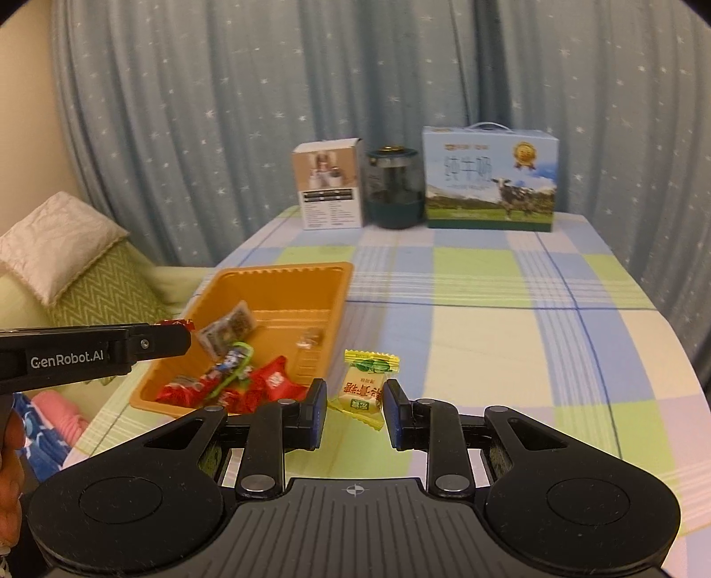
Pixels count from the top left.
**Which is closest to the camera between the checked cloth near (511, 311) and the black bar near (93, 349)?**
The black bar.

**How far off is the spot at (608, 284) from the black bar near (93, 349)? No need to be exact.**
64 cm.

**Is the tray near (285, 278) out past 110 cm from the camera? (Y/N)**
N.

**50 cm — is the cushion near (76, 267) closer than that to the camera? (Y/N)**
N.

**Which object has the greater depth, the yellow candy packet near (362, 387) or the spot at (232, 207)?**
The spot at (232, 207).

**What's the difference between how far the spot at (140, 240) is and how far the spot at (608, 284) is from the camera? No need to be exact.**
76 cm.

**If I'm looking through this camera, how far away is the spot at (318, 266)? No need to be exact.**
47 cm.

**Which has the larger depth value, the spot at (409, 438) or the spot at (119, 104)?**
The spot at (119, 104).

